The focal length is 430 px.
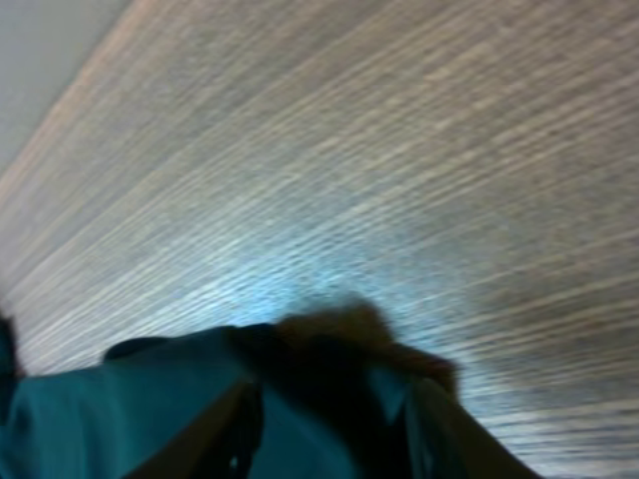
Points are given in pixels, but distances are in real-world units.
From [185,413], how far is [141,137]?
14.5cm

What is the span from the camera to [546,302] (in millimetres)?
106

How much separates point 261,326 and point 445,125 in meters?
0.097

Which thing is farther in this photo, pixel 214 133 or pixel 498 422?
pixel 214 133

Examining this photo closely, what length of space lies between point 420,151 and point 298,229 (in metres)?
0.052

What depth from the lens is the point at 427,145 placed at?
12.7cm

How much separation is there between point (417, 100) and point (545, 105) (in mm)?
36

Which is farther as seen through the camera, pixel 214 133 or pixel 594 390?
pixel 214 133

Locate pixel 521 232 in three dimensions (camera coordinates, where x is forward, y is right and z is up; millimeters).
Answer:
(110, 52, 2)

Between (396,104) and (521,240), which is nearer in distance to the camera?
(521,240)

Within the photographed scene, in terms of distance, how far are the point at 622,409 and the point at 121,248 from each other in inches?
8.67

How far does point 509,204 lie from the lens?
0.369ft

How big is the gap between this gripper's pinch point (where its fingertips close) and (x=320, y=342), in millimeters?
54

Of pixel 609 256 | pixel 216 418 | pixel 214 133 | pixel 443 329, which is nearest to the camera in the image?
pixel 216 418

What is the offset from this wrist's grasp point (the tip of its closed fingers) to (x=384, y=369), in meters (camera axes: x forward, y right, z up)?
(0.036, 0.017, -0.005)

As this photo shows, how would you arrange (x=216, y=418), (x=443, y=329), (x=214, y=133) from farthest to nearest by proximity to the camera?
(x=214, y=133) > (x=443, y=329) > (x=216, y=418)

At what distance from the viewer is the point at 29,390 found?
28.5 centimetres

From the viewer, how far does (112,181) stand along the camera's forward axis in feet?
0.780

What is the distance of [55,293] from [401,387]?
24.2 centimetres

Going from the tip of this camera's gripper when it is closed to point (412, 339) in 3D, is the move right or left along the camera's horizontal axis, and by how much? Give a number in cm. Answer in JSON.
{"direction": "right", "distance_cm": 2.4}

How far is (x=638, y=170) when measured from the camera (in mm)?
95

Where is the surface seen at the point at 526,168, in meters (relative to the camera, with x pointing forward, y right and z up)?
(0.110, 0.054, 0.019)

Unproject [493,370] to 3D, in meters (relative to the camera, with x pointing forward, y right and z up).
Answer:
(0.113, 0.046, -0.035)

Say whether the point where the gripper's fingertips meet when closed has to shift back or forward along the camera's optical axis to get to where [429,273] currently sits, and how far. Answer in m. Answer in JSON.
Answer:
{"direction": "forward", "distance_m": 0.030}

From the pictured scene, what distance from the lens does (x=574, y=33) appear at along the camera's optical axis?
104mm

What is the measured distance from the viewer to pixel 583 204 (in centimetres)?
10.2

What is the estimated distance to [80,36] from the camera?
0.244m
